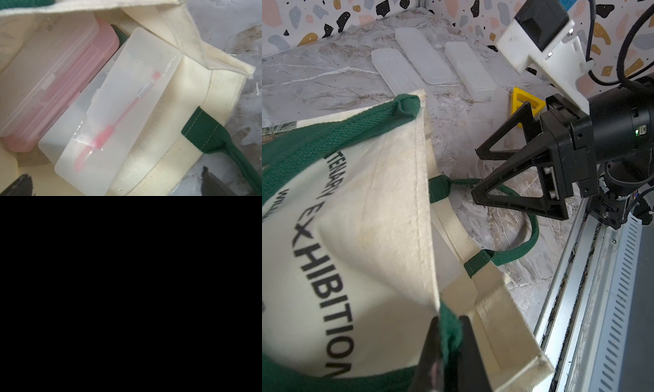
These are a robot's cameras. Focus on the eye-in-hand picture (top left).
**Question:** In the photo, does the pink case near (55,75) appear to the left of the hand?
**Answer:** yes

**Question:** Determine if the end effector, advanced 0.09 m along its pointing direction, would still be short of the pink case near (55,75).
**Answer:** yes

